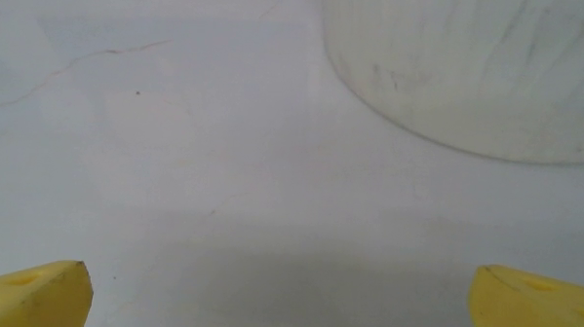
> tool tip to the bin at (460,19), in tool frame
6.8 cm to the right, 5.1 cm up and 7.9 cm forward in the hand's frame.
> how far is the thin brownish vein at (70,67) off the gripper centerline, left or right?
From here, 14.5 cm to the left.
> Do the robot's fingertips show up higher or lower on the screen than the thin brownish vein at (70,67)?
In the frame, the robot's fingertips appear lower than the thin brownish vein at (70,67).
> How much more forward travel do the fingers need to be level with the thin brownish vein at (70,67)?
Approx. 19.3 cm.
